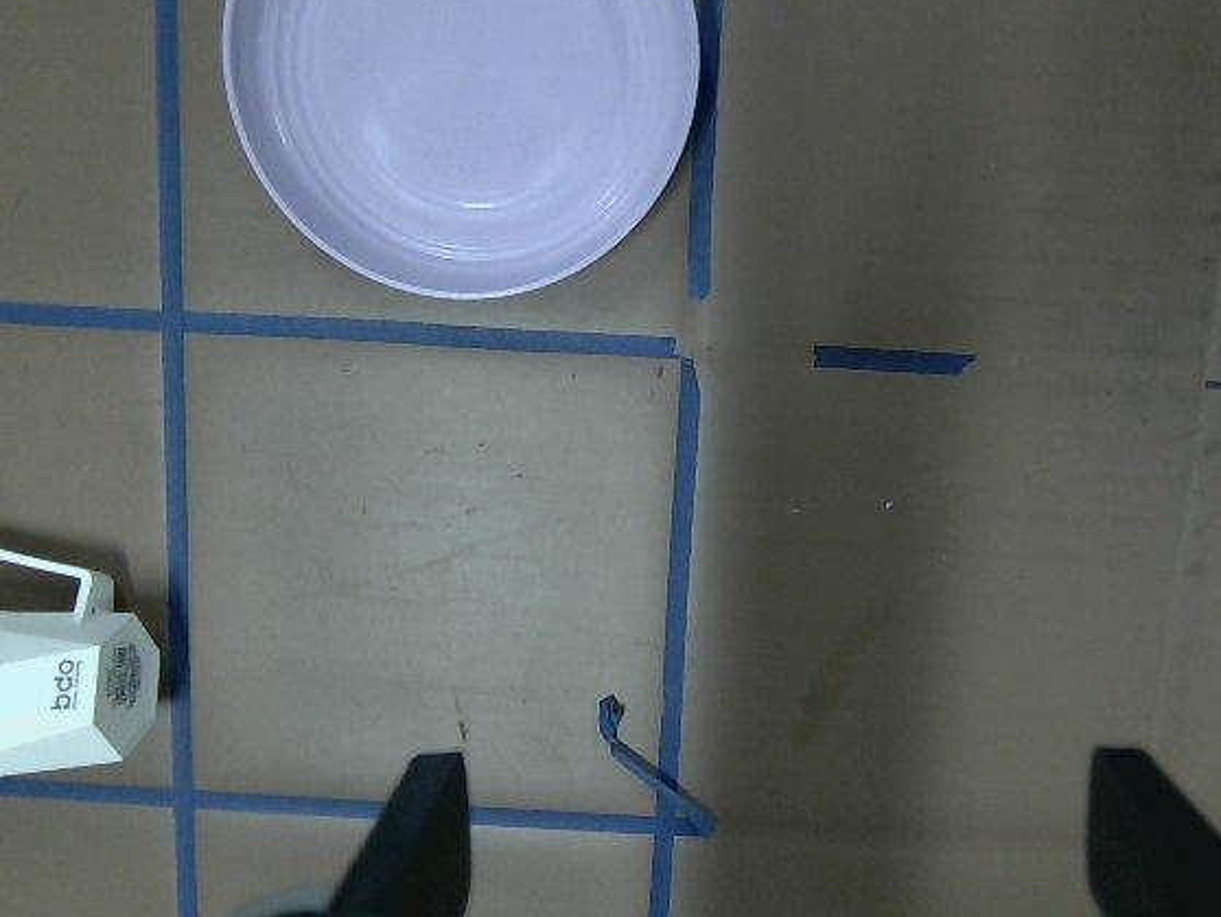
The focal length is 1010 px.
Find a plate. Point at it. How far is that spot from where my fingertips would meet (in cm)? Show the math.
Where the fingertips would meet: at (784, 759), depth: about 16.0 cm
Plate: at (464, 51), depth: about 44.3 cm
Forward = object depth - fingertip depth = 44.3 - 16.0 = 28.3 cm
Right of the fingertips: about -11.9 cm
Down from the fingertips: about -20.7 cm
Distance = sqrt(forward^2 + right^2 + down^2) = sqrt(28.3^2 + (-11.9)^2 + (-20.7)^2) = 37.0 cm
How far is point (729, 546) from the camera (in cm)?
48.3
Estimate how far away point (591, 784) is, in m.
0.503
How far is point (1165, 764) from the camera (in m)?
0.500
